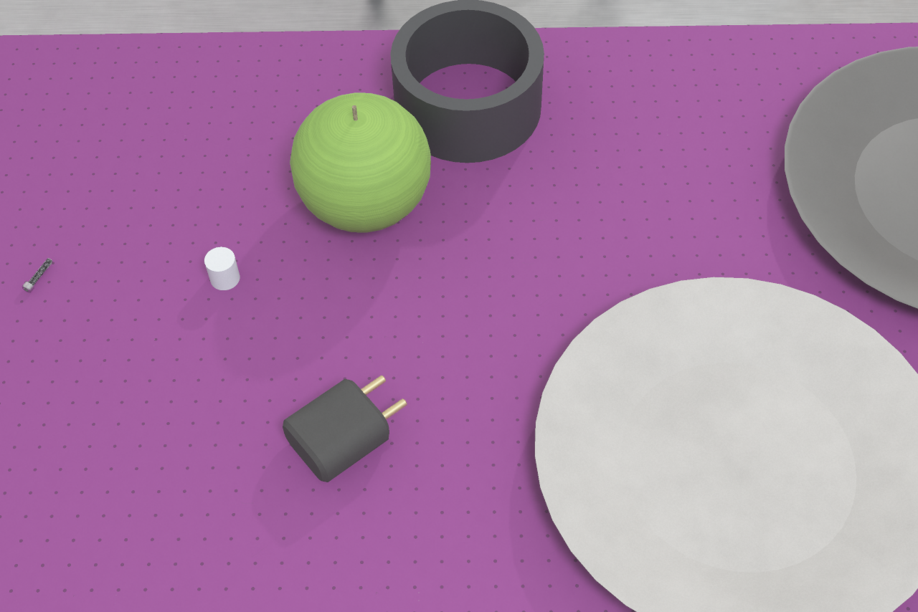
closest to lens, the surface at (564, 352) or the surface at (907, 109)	the surface at (564, 352)
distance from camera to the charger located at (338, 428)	27 inches
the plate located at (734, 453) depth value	27 inches
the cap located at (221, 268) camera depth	29 inches
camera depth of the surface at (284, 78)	34 inches
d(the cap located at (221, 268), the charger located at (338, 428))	5 inches
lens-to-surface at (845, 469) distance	27 inches
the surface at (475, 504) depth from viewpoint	27 inches
